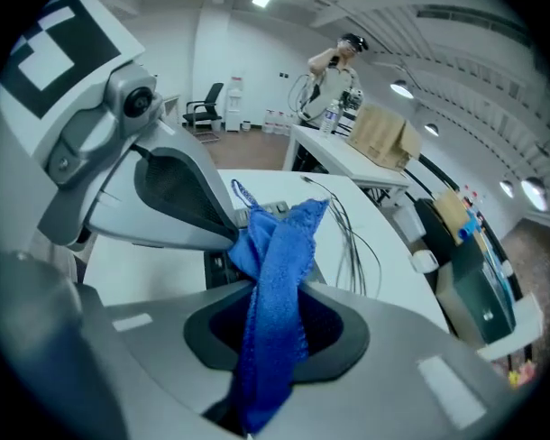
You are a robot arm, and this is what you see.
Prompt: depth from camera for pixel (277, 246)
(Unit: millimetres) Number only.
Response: 91

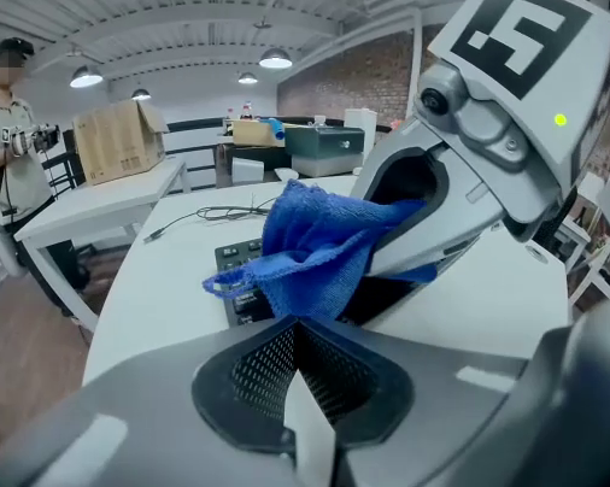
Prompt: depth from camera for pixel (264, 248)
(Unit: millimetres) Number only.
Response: 116

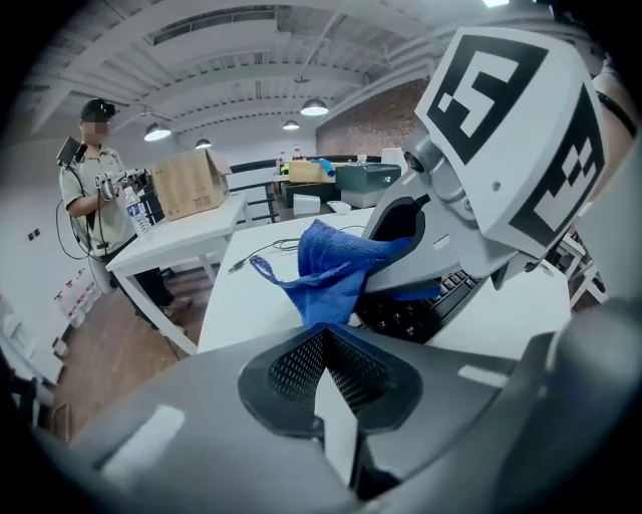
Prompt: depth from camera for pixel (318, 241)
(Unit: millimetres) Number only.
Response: 130

